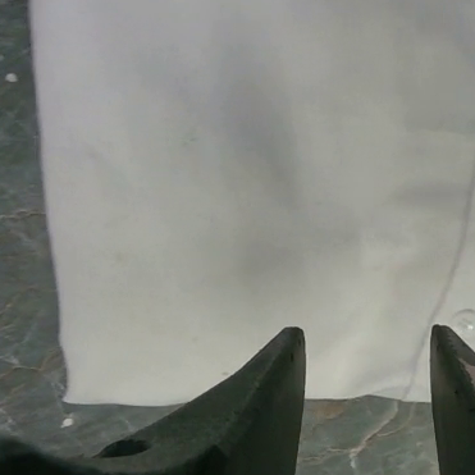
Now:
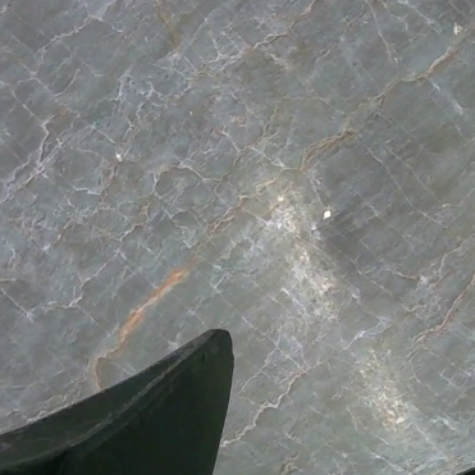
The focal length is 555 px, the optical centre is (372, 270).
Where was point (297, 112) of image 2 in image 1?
[46, 305]
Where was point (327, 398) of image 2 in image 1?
out of view
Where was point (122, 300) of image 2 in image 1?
out of view
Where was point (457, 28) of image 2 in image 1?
hidden
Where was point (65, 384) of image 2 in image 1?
out of view
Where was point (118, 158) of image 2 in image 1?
out of view
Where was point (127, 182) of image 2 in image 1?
out of view
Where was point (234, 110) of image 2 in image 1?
out of view
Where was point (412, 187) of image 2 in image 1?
hidden
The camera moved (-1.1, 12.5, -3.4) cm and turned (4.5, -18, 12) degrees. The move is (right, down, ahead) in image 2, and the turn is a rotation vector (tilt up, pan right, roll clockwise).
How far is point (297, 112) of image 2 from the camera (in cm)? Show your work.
In image 1: (46, 305)
Lens distortion: small
With the camera's turn undone = (46, 305) rotated by (-4.5, 18, -12) degrees = (263, 386)
Disparity in y = 386 - 112 = 274 px
Pixels from centre = 386 - 270 = 116 px
Depth = (focal length * move down - pixels from centre * move ahead) / disparity = (555 * 12.5 - 116 * (-3.4)) / 274 = (6937.5 - (-394.4)) / 274 = 7331.9 / 274 = 26.8 cm
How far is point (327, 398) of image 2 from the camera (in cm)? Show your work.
In image 1: out of view, so can't triangulate
Depth by eye ~ 29.8 cm
